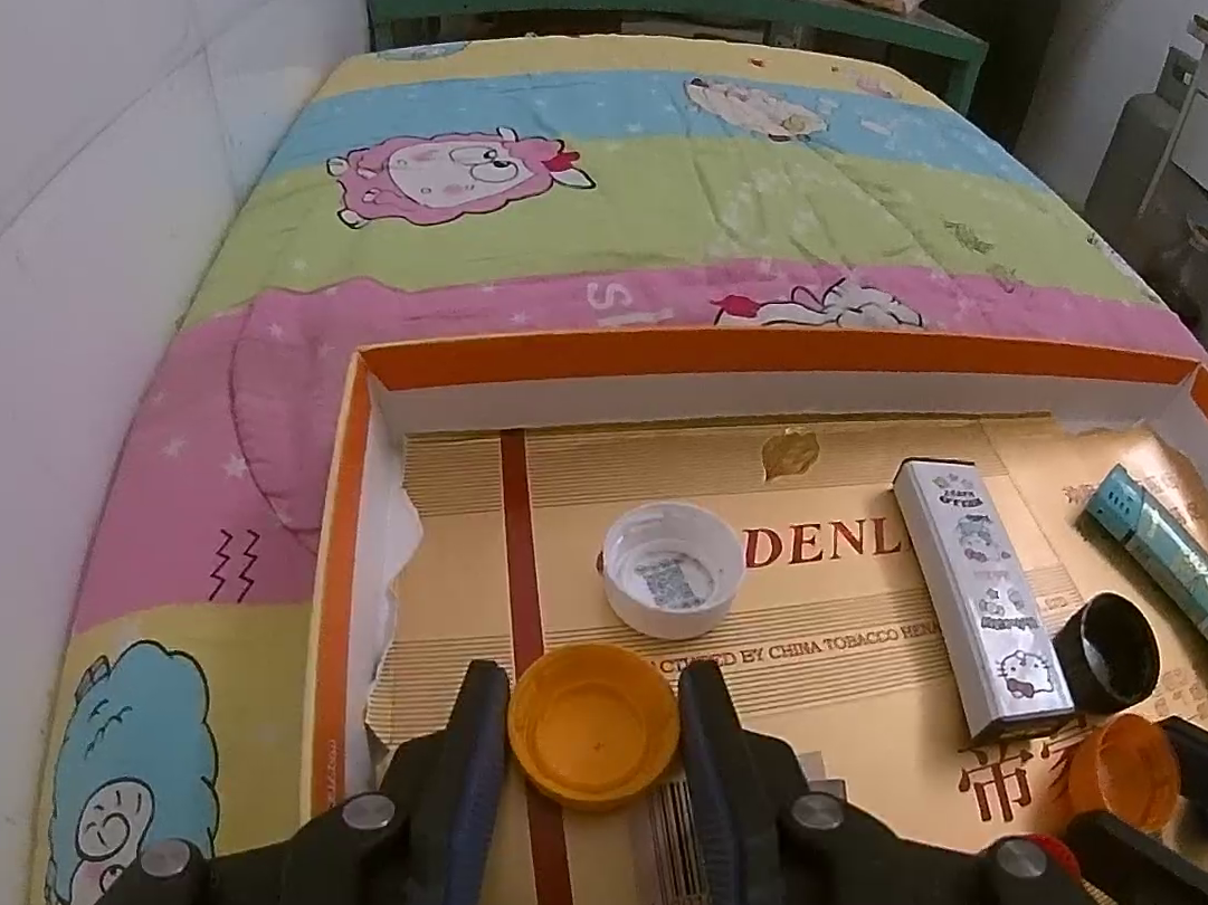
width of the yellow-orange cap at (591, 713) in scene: 3.1 centimeters
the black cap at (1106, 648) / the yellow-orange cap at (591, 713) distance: 12.9 centimeters
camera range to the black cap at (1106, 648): 13.5 centimeters
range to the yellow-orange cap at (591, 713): 12.5 centimeters
